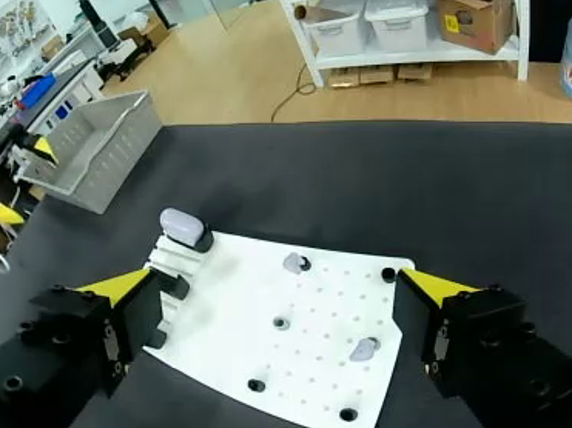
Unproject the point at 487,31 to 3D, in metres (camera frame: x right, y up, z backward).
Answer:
(0.899, 0.760, -1.060)

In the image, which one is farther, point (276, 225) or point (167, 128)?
point (167, 128)

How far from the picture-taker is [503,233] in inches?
9.68

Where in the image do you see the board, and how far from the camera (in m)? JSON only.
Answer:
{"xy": [307, 370], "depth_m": 0.247}

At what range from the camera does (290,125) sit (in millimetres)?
439

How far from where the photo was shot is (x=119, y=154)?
1.636 ft

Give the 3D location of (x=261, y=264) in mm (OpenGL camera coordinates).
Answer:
(-24, -50, -322)

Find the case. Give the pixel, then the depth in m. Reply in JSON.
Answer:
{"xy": [184, 228], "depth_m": 0.322}

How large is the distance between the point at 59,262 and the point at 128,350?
1.687 feet

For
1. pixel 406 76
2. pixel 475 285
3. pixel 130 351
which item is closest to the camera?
pixel 130 351

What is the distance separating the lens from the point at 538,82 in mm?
1142

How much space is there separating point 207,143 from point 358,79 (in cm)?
134.5

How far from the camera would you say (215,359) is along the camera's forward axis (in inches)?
11.01

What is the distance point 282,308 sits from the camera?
28.7 centimetres

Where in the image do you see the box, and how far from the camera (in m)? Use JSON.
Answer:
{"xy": [99, 148], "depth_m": 0.454}

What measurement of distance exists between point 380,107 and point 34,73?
400.6cm

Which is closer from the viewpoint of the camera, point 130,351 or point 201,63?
point 130,351

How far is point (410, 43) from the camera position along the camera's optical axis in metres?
1.32

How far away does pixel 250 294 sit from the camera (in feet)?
1.01

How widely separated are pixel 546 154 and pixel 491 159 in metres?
0.07
